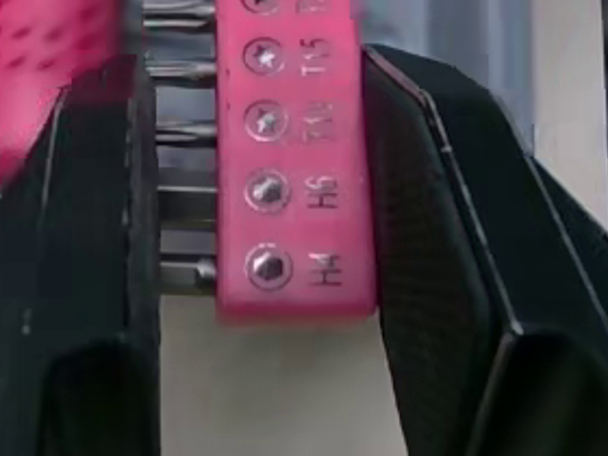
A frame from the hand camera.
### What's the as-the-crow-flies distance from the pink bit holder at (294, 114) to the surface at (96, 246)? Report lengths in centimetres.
The estimated distance from the surface at (96, 246) to the pink bit holder at (294, 114) is 3.3 cm.

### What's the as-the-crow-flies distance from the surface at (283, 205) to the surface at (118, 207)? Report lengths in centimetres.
The estimated distance from the surface at (118, 207) to the surface at (283, 205) is 2.5 cm.

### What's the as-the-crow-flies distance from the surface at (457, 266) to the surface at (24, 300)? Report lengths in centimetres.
The estimated distance from the surface at (24, 300) to the surface at (457, 266) is 3.2 cm.

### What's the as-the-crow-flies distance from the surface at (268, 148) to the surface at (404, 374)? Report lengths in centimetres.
The estimated distance from the surface at (404, 374) to the surface at (268, 148) is 2.7 cm.

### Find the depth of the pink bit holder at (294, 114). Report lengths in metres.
In this image, the depth of the pink bit holder at (294, 114) is roughly 0.090 m.

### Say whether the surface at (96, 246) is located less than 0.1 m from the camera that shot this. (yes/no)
yes

